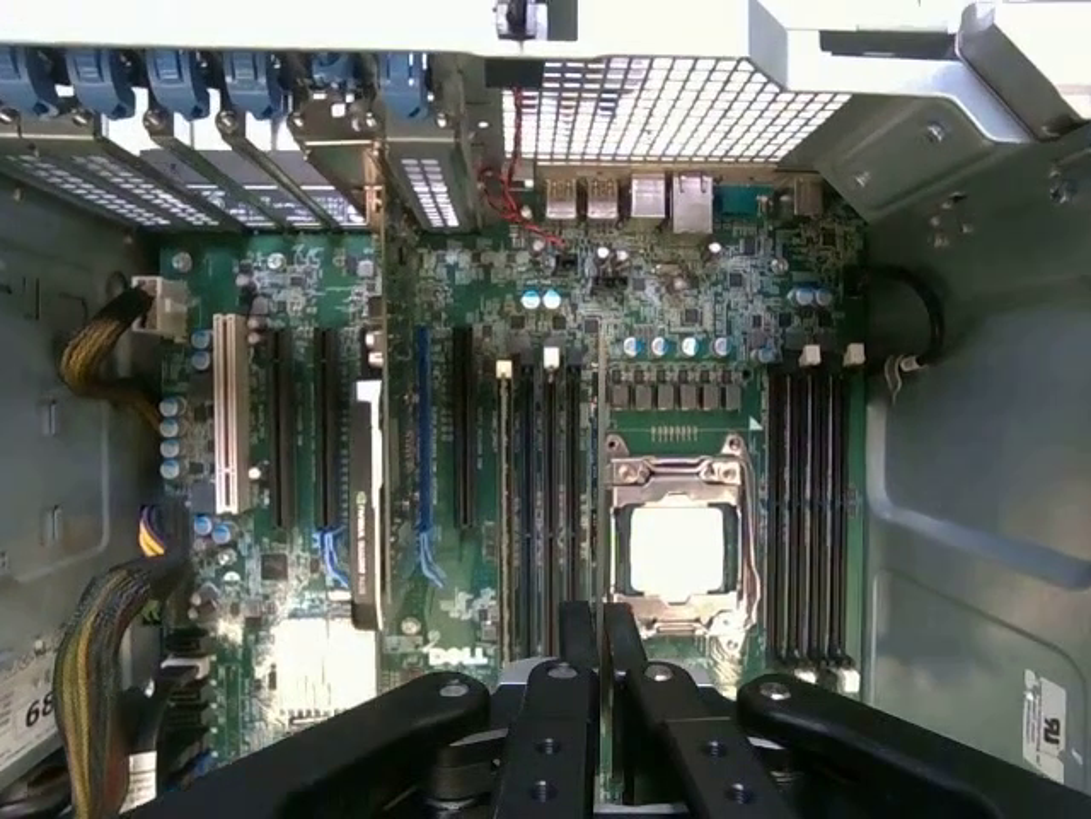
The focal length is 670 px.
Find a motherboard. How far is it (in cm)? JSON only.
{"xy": [433, 439], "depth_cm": 30.6}
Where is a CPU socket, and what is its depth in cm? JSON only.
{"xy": [687, 579], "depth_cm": 30.5}
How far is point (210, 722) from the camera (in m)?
0.303
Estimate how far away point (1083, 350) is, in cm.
19.2
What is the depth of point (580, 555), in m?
0.307
